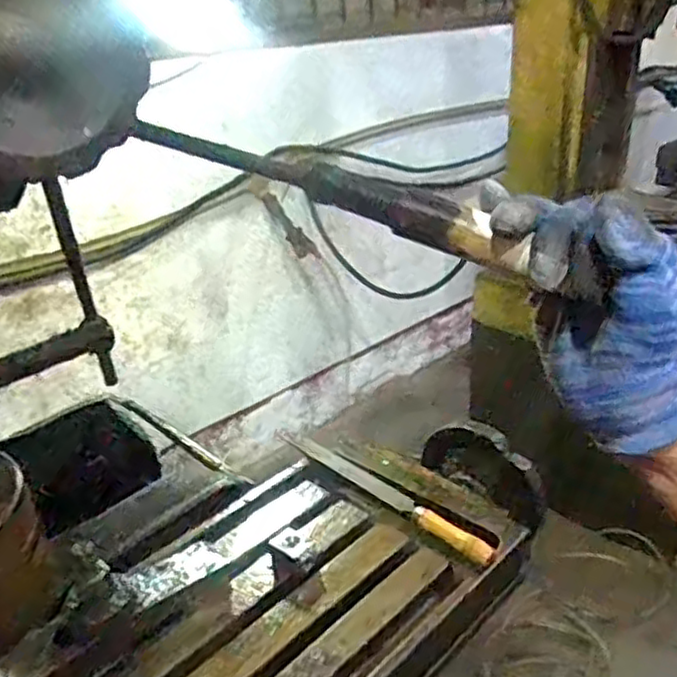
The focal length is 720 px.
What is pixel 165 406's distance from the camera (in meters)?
1.934

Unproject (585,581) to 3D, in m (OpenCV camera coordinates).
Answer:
(0.593, 0.583, 1.656)

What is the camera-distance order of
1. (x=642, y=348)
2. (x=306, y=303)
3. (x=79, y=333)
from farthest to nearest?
(x=306, y=303)
(x=79, y=333)
(x=642, y=348)

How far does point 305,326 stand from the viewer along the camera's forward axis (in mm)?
2225

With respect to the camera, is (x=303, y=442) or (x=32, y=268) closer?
(x=303, y=442)

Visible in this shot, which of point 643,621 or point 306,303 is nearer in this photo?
point 643,621

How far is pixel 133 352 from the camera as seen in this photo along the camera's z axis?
184.9 cm

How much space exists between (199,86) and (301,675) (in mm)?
1620

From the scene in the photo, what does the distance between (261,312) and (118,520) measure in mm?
1442

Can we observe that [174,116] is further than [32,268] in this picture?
Yes

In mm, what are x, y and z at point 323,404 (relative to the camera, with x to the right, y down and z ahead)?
(-44, 220, 2397)

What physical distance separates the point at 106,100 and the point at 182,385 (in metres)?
1.655

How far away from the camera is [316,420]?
242.1 centimetres

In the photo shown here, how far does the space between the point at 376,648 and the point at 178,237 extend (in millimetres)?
1426

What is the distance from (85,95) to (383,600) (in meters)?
0.413

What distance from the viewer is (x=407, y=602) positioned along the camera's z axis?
563 mm

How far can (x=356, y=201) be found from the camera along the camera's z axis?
382mm

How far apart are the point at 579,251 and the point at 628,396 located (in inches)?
2.72

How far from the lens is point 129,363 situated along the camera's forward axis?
184.3 centimetres

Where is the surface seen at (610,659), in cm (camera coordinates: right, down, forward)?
(61.0, 72.1, 153.7)

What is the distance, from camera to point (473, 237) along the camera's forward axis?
34.7cm

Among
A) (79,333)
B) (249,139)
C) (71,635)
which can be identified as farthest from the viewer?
(249,139)

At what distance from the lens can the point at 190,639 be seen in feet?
1.789
